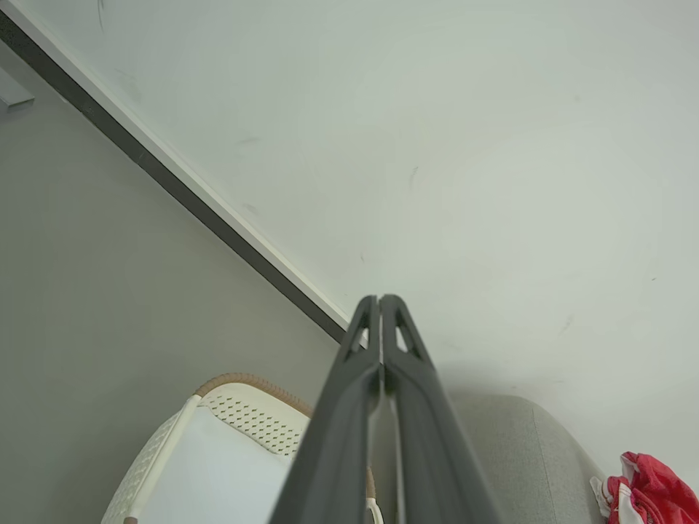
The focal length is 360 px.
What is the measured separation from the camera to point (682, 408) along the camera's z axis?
732mm

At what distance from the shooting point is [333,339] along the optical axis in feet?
2.654

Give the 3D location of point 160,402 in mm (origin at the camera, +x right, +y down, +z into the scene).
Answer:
(-257, 192, 485)

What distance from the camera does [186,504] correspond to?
39.1 cm

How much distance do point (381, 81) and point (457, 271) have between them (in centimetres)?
34.7

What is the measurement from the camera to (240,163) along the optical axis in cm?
62.0

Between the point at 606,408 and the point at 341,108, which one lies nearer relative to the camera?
the point at 341,108

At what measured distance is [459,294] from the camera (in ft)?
2.242

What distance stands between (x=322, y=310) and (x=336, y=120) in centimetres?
38.7

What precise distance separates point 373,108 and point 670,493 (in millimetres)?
754

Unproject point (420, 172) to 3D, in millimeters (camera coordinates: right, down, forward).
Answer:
(114, -142, 568)

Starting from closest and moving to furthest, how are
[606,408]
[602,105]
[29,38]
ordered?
[602,105], [29,38], [606,408]

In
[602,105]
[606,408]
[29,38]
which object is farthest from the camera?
[606,408]

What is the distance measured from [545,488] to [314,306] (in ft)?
1.716

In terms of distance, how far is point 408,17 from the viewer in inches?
18.07

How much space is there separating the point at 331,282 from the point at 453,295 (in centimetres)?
24.6

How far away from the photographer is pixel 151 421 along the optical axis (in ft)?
1.525

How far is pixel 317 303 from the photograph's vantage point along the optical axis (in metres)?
0.750

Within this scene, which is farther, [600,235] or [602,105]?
[600,235]

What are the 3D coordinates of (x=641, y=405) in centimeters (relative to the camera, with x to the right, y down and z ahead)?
(67.9, 33.3, 75.2)

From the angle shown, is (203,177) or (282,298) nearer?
(203,177)

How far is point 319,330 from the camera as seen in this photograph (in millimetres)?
791

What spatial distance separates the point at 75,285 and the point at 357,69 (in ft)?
1.580
